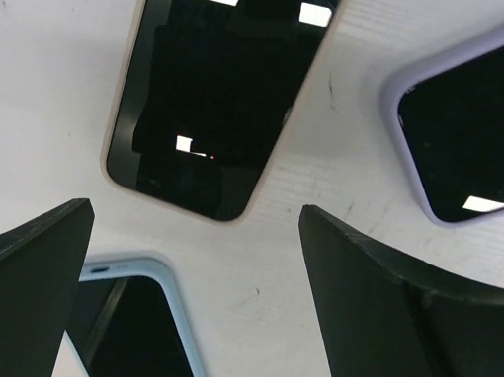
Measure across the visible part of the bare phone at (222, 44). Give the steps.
Physical size ≈ 7.2 cm
Edge pixels: (144, 9), (303, 81)
Apparent size = √((303 − 144)² + (81 − 9)²) = 175 px
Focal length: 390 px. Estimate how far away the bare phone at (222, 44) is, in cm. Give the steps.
Distance = focal length × physical size / apparent size = 390 × 7.2 / 175 = 16.0 cm
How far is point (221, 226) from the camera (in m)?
0.201
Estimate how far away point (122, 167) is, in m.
0.192
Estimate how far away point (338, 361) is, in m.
0.107
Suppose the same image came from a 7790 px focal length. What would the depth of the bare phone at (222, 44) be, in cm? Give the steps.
Distance = focal length × physical size / apparent size = 7790 × 7.2 / 175 = 320.5 cm
